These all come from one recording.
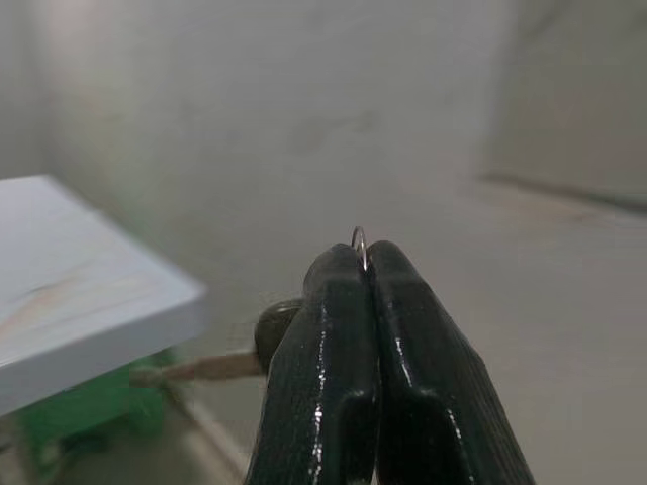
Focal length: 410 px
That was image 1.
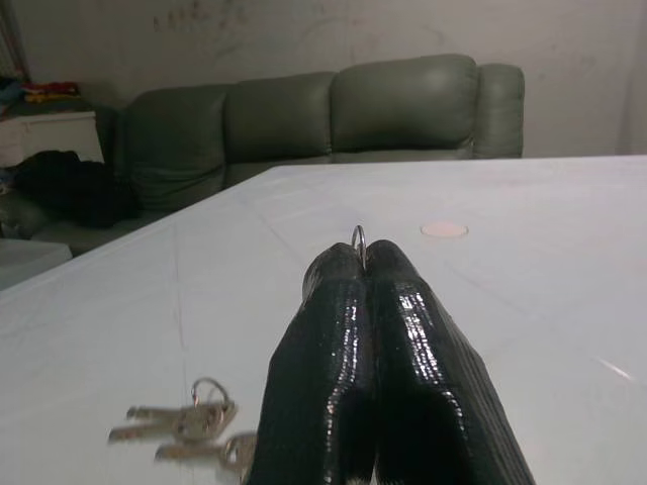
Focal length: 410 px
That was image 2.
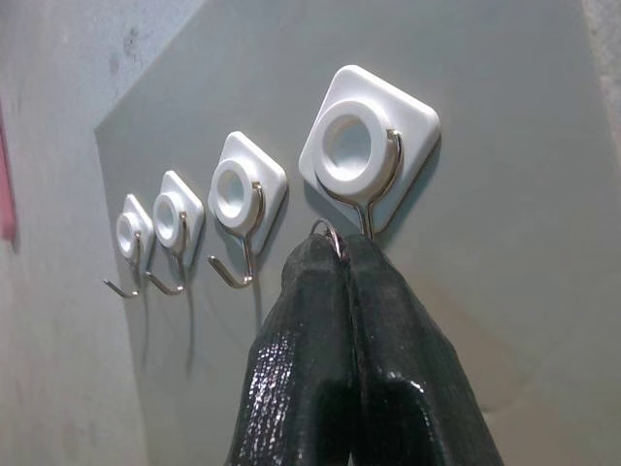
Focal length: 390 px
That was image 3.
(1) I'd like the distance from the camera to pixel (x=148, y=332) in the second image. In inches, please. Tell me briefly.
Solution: Maybe 11.2 in.
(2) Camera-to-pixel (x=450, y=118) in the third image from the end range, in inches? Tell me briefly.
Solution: Its depth is about 14.9 in.
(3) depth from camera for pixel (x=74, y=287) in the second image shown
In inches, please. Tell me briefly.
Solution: It's roughly 14.4 in from the lens.
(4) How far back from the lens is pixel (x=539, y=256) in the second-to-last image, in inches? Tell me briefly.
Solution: About 13.7 in.
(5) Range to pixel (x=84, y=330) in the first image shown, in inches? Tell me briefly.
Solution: 13.5 in, roughly.
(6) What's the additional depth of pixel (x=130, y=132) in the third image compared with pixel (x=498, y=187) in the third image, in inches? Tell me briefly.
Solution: Something like 5.8 in.
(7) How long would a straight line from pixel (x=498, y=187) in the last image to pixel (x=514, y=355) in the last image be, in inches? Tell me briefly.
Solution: Somewhere around 1.6 in.
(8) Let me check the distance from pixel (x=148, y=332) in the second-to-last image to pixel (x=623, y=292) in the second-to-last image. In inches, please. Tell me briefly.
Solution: Just about 13.0 in.
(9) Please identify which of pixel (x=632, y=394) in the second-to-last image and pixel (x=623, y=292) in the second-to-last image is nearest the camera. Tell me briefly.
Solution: The closer one is pixel (x=632, y=394) in the second-to-last image.
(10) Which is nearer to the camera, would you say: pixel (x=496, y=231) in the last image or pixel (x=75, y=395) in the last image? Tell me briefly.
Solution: That would be pixel (x=496, y=231) in the last image.
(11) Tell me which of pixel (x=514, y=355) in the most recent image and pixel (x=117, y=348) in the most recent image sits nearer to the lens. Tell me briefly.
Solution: That's pixel (x=514, y=355) in the most recent image.
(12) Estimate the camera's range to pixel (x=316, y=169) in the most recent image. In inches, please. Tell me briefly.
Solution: About 5.0 in.
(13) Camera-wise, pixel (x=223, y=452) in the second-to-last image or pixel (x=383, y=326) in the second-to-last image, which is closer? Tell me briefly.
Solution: Pretty sure it's pixel (x=383, y=326) in the second-to-last image.
